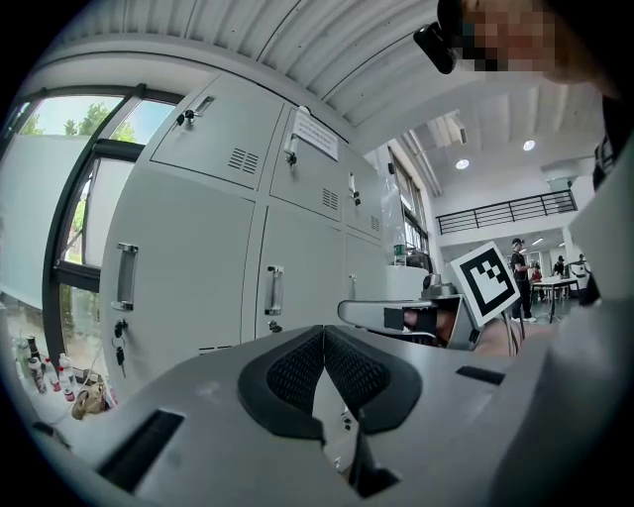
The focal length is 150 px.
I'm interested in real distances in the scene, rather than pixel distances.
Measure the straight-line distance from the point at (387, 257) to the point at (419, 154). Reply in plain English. A string stretched from the point at (387, 257) to the point at (419, 154) would measure 525.5 centimeters.
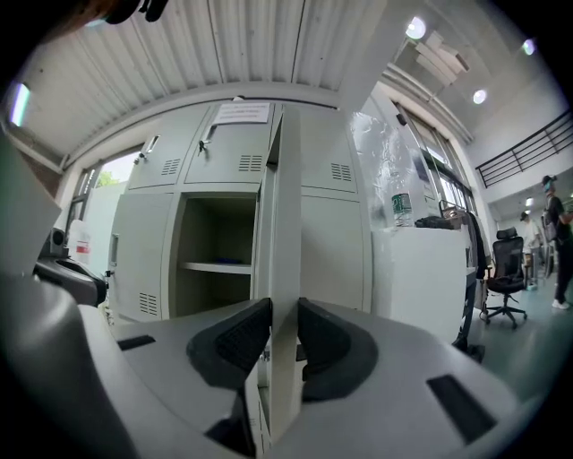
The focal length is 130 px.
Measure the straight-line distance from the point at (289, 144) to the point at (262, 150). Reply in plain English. A string stretched from the point at (289, 144) to the point at (262, 150) would measure 33.4 centimeters.
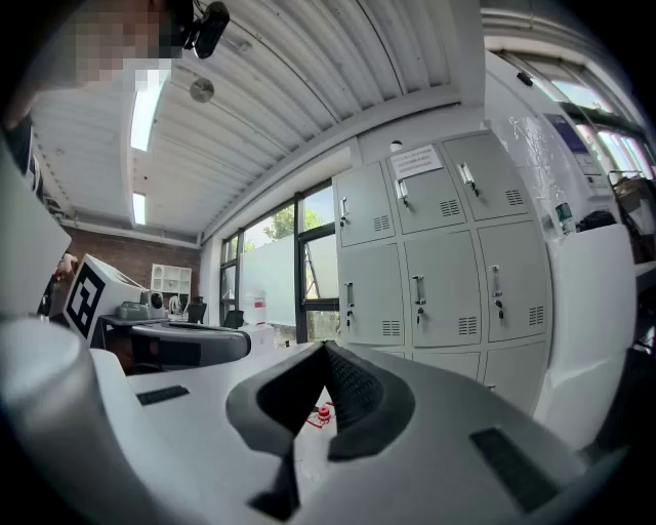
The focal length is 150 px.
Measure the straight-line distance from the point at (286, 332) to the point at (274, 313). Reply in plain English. A string stretched from the point at (286, 332) to the point at (274, 313) would measure 34.0 centimeters.
